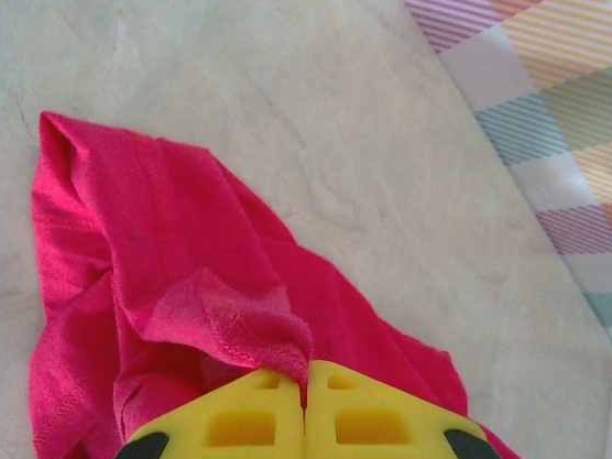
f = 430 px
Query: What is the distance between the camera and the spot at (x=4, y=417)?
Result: about 234 millimeters
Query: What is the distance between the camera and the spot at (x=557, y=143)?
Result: about 500 millimeters
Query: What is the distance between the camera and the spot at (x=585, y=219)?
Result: about 560 millimeters
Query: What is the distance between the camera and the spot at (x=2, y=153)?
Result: about 243 millimeters
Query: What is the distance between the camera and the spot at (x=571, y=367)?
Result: about 615 millimeters
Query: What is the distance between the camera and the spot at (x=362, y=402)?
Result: about 72 millimeters
